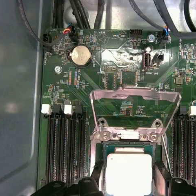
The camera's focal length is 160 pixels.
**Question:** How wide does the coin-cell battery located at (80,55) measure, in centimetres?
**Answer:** 2.2

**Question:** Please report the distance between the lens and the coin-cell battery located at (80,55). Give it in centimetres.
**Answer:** 16.0

